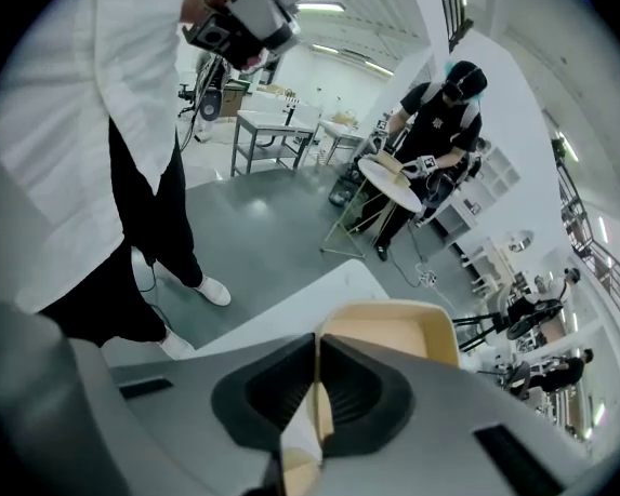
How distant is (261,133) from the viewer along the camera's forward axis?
124.1 cm

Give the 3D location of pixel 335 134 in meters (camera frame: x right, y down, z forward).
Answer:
(0.325, -1.505, 1.885)

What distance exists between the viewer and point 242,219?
118.2 cm

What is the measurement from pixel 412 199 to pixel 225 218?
4.287 feet

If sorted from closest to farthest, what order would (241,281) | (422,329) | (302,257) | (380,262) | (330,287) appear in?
(422,329) → (330,287) → (241,281) → (302,257) → (380,262)

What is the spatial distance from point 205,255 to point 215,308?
348 mm

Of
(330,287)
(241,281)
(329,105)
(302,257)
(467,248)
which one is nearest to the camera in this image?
(330,287)

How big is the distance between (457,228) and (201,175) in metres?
4.086

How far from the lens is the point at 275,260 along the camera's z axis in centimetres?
110.2

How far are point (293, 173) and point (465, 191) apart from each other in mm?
3046

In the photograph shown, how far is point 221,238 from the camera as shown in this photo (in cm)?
103.7

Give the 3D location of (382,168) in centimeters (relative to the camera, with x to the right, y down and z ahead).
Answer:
(51.2, -57.9, 103.3)

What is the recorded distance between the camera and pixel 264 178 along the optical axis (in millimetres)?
1547

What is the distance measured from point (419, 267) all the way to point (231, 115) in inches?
155.21

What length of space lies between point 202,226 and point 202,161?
1.027 meters

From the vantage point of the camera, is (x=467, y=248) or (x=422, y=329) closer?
(x=422, y=329)

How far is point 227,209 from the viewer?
118.4 cm

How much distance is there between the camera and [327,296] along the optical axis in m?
0.228

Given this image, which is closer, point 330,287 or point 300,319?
point 300,319

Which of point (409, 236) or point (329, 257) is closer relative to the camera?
point (329, 257)

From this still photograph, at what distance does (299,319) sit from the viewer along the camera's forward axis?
195 millimetres

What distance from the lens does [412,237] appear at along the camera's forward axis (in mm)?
2134

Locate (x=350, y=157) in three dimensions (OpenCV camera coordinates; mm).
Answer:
(635, -1485, 2402)
